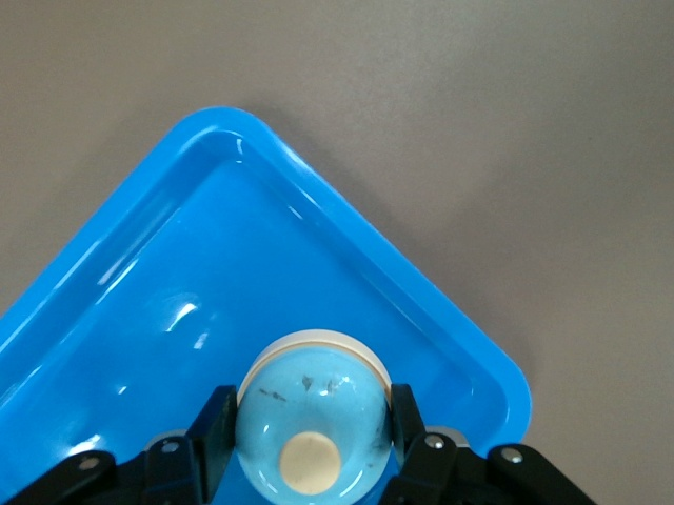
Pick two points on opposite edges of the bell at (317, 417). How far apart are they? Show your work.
Physical size: about 5.3 cm
Edge pixels: (237, 417), (390, 417)
Size in the image = 390 - 237 = 153 px
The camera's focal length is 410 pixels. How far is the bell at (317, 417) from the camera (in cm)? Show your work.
Distance = focal length * physical size / size in the image = 410 * 5.3 / 153 = 14.2 cm
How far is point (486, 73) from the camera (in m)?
0.251
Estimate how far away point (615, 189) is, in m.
0.255
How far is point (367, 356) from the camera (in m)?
0.151
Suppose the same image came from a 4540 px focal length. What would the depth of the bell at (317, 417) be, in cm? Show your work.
Distance = focal length * physical size / size in the image = 4540 * 5.3 / 153 = 157.3 cm
